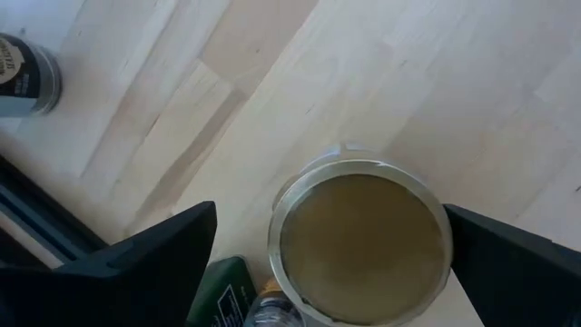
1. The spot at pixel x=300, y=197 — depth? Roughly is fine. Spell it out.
ninety-four millimetres
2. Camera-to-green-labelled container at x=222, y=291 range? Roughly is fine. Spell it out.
one hundred eighty-two millimetres
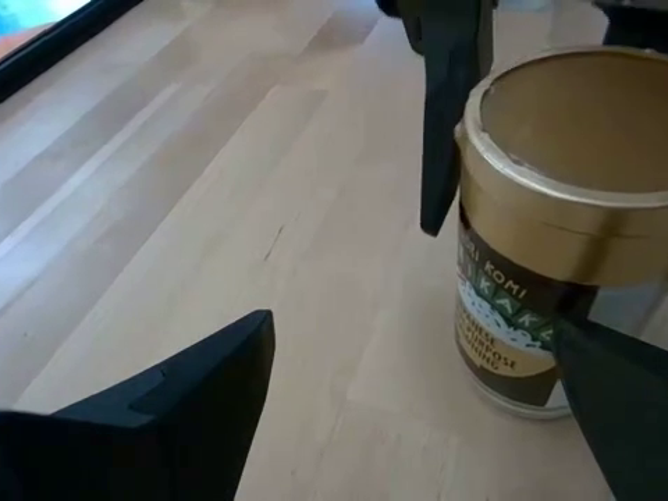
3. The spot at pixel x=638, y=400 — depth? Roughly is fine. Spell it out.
seventy-three millimetres
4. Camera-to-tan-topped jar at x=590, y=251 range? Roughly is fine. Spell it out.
eighty-nine millimetres
